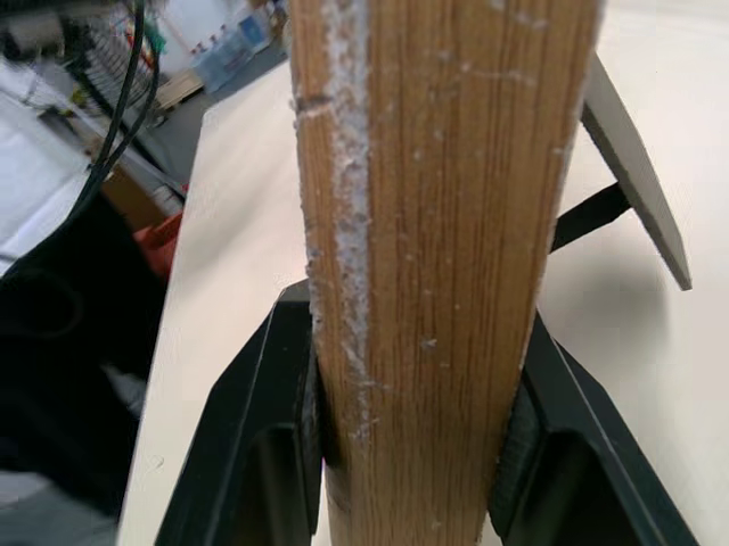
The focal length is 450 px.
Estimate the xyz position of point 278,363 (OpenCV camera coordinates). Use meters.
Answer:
(-0.011, 0.013, 0.064)

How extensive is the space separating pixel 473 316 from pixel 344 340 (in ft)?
0.054

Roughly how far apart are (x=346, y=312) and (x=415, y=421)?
0.018 metres

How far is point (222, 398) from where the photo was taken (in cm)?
6.0

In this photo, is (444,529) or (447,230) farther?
(444,529)

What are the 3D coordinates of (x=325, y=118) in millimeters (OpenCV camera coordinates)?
(-4, -18, 53)

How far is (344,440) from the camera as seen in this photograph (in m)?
0.064

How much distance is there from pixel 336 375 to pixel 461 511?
0.032 m

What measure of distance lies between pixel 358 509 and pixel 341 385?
25 millimetres

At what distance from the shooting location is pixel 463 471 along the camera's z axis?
6.6 centimetres

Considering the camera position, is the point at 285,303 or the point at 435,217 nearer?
the point at 435,217

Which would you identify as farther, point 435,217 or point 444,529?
point 444,529

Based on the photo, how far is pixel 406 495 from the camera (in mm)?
68

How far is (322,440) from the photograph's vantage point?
0.068m

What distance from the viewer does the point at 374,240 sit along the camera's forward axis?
54 millimetres

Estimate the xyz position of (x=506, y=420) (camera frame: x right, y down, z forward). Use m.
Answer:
(0.021, 0.021, 0.063)

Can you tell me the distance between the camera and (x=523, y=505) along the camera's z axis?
6.2 cm

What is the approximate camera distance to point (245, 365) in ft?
0.212

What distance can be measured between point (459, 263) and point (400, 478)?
0.034m

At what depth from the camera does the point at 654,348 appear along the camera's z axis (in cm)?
14.8
